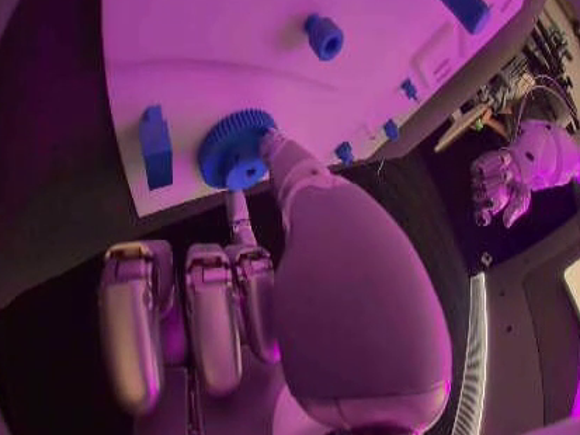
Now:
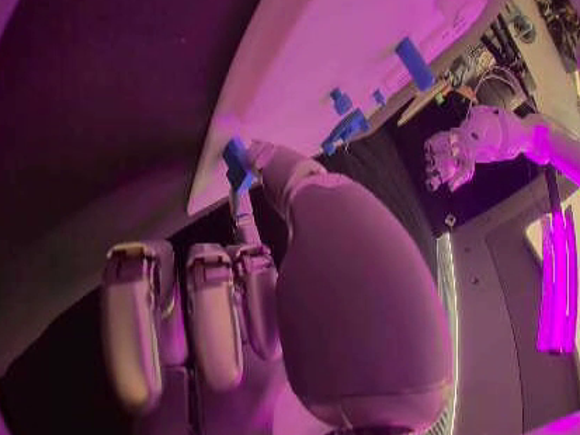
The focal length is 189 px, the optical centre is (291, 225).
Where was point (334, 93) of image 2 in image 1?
[310, 23]
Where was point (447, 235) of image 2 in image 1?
[482, 275]
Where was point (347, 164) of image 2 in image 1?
[380, 192]
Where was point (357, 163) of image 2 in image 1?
[390, 190]
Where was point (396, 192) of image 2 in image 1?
[431, 225]
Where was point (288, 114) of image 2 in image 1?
[226, 61]
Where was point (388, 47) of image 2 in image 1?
out of view
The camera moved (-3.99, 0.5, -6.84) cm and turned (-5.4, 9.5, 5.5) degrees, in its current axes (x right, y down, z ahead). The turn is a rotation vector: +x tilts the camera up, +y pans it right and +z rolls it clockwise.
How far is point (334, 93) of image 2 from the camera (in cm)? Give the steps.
Same point in image 1: (310, 23)
Lens distortion: too large to triangulate
Estimated depth ≈ 12.3 cm
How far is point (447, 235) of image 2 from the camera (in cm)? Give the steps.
Same point in image 1: (482, 275)
Lens distortion: too large to triangulate
Estimated depth ≈ 227.4 cm
